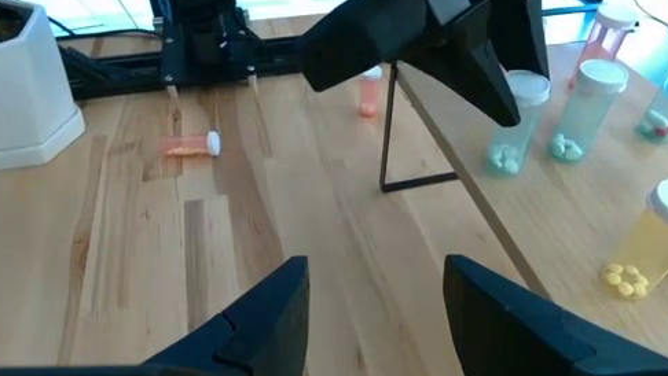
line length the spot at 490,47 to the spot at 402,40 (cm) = 4.8
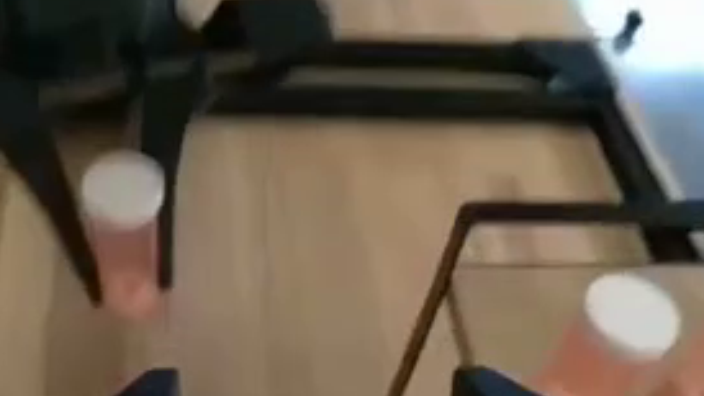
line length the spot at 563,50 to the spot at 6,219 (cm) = 43.1
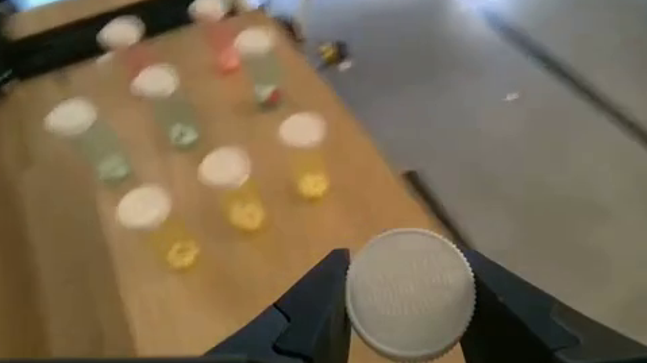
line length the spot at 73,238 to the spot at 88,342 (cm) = 12.3
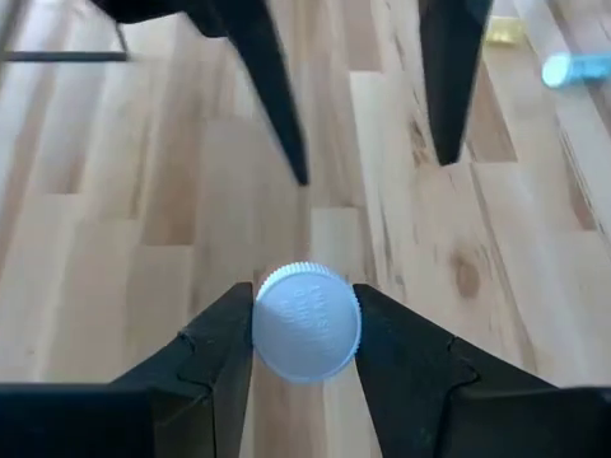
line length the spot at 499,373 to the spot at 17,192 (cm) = 34.5
